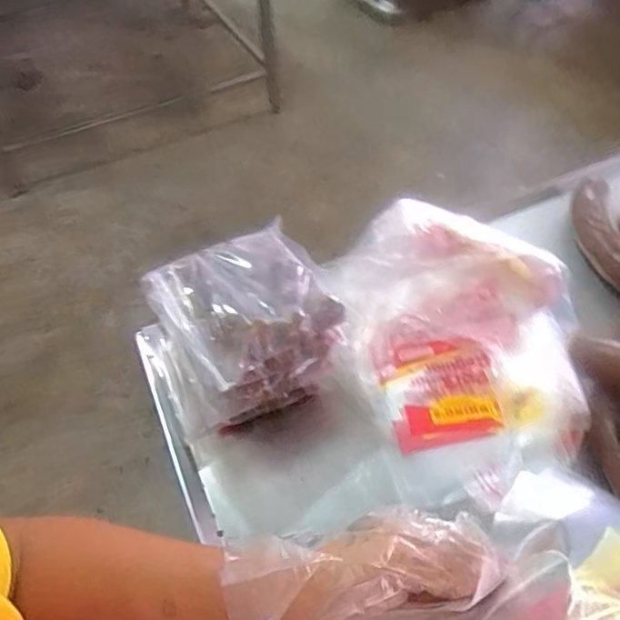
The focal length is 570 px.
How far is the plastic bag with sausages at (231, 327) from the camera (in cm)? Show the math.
Edge pixels: (175, 376), (344, 308)
True size ≈ 17.0 cm
Apparent size = √((344 − 175)² + (376 − 308)²) = 182 px
Distance from the camera = focal length × true size / apparent size = 570 × 17.0 / 182 = 53.2 cm
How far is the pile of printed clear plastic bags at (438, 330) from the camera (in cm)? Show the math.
Edge pixels: (427, 202), (427, 497)
True size ≈ 28.5 cm
Apparent size = 497 − 202 = 295 px
Distance from the camera = focal length × true size / apparent size = 570 × 28.5 / 295 = 55.1 cm
